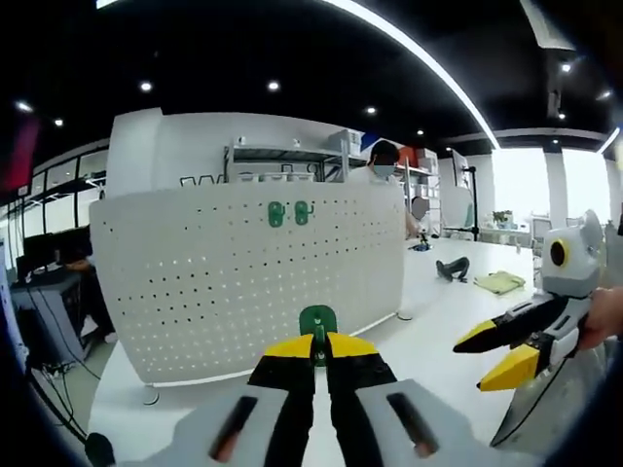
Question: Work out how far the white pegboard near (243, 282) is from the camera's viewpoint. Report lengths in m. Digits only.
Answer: 0.333

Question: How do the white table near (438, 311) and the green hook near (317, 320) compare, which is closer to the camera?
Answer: green hook

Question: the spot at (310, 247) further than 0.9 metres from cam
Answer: No

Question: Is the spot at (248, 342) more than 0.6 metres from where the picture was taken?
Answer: No

